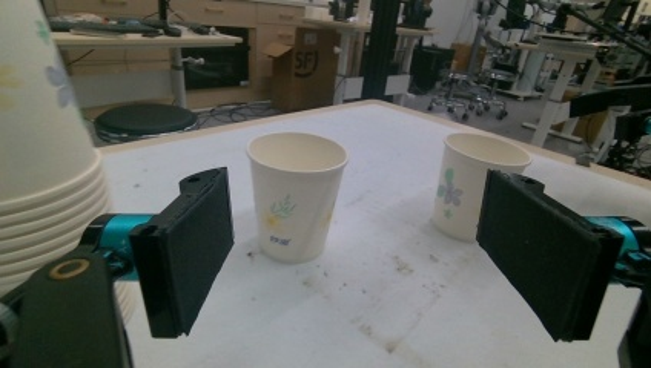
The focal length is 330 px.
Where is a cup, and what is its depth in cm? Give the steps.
Position in the image: (300, 160)
Edge pixels: (297, 132), (297, 262)
Size in pixels = 262 - 132 = 130 px
Actual size: about 9.9 cm
Depth = focal length * actual size / size in pixels = 330 * 9.9 / 130 = 25.1 cm
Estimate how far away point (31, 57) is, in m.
0.120
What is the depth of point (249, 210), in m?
0.302
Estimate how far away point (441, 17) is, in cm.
395.2
